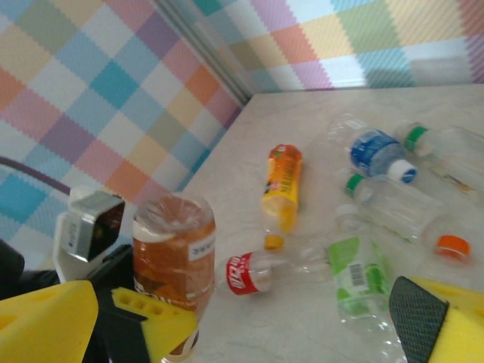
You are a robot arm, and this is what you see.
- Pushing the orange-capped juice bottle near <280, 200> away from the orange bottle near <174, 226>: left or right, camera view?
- Right.
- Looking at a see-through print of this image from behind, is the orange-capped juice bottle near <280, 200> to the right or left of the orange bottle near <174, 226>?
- Left.
